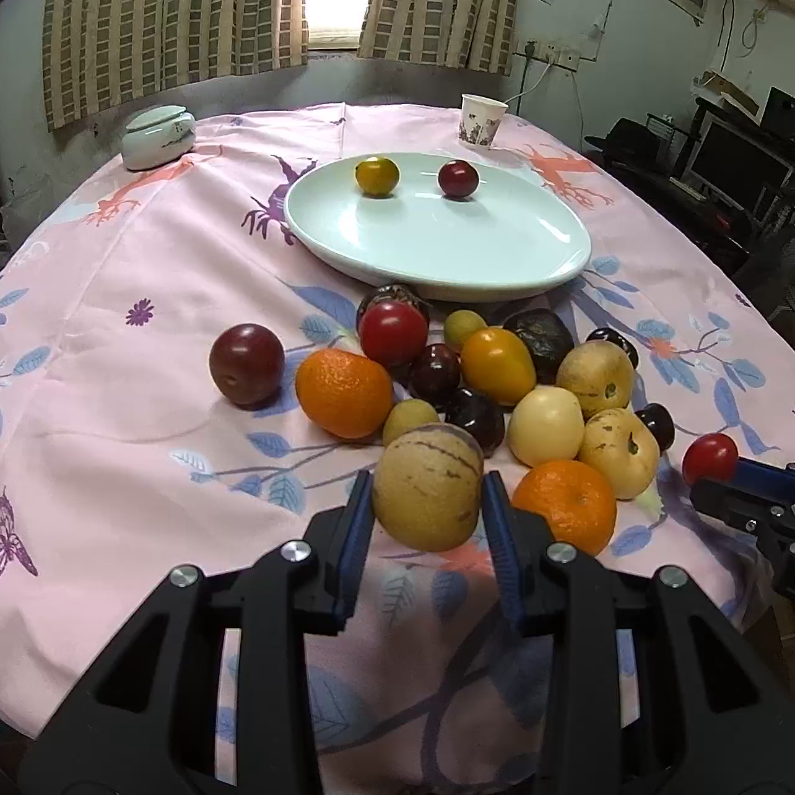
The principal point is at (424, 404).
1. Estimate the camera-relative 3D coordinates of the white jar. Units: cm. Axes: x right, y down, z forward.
(-40.5, -37.9, 37.6)
